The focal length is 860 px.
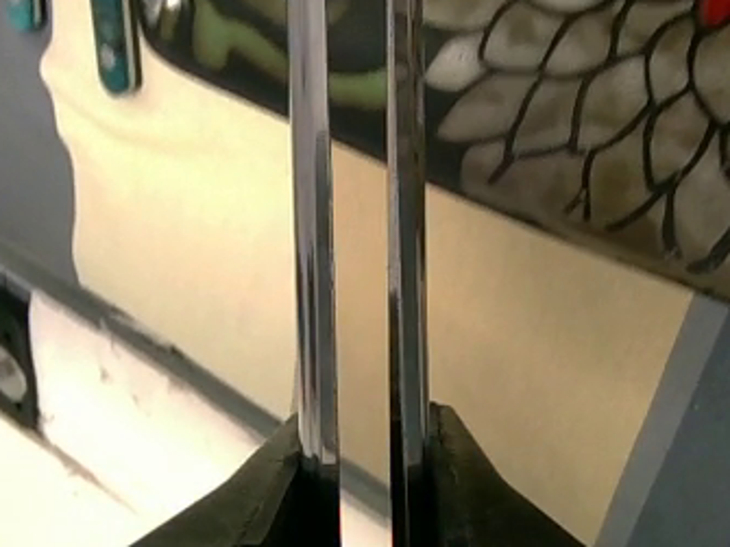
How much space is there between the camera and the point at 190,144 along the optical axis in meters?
0.26

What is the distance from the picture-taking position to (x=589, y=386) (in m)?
0.20

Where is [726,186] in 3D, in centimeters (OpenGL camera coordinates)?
(6.6, 1.6, -15.4)

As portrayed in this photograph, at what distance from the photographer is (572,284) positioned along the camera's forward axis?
19.7 centimetres

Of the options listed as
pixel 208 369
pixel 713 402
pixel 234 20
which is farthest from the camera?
pixel 208 369

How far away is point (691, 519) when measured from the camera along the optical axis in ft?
0.66

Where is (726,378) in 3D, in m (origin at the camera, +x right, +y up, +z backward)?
(0.078, -0.023, -0.181)

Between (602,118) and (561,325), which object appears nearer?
(602,118)

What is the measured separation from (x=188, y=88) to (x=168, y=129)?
0.77 inches

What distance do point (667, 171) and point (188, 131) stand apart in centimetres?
15.1

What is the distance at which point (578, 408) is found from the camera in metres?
0.21

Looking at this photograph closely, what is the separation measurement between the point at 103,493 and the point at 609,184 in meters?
0.33

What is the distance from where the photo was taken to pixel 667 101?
0.16m

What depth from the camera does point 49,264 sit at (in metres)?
0.35

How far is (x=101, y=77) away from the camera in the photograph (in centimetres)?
27.1

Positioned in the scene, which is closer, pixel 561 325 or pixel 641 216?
pixel 641 216

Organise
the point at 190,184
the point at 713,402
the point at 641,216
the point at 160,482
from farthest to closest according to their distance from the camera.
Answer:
1. the point at 160,482
2. the point at 190,184
3. the point at 713,402
4. the point at 641,216

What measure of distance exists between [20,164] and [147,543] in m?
0.28

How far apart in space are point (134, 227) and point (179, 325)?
3.7 centimetres

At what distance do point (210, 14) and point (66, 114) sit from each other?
0.11 metres

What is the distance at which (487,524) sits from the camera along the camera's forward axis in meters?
0.09

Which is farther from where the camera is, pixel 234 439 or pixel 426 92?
pixel 234 439

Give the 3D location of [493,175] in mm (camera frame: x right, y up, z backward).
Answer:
(27, 20, -180)
